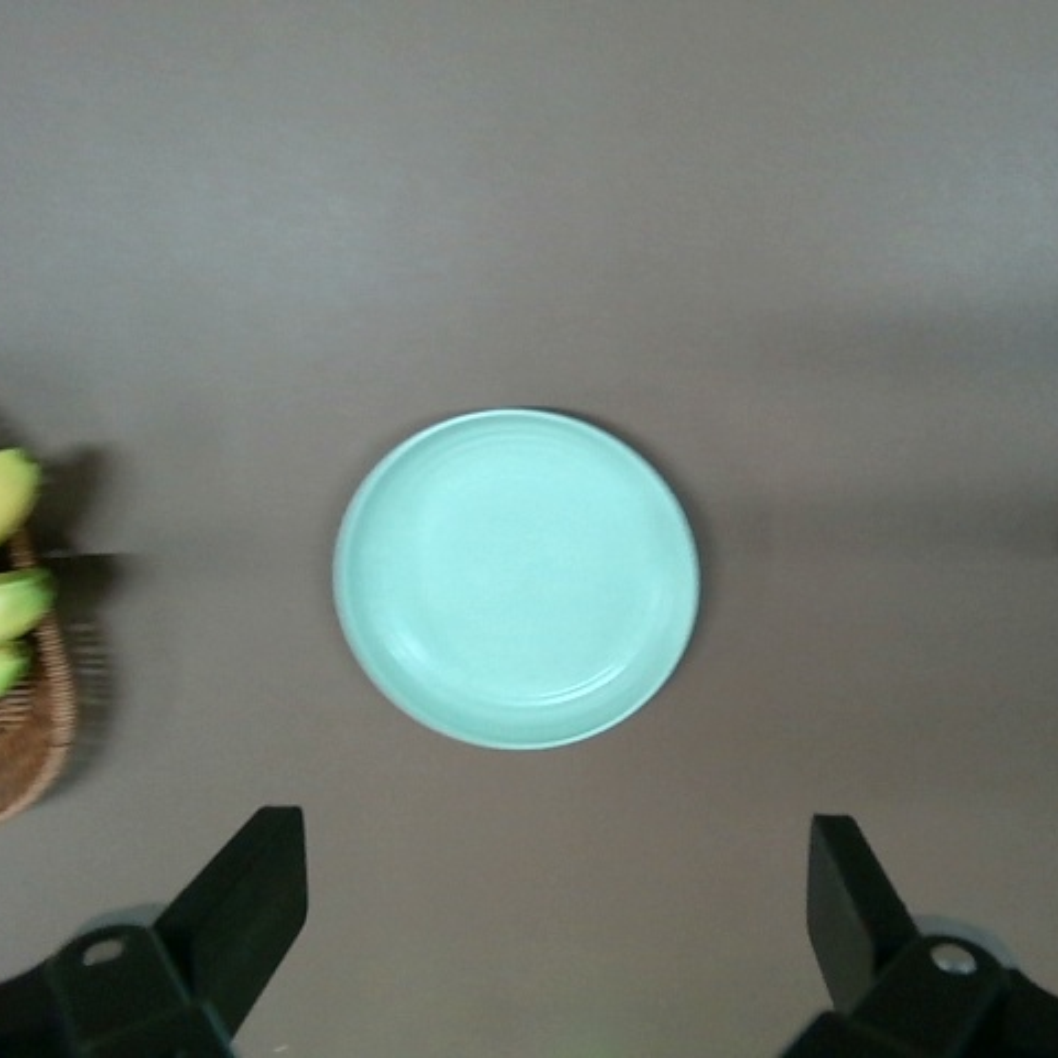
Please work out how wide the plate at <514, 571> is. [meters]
0.20m
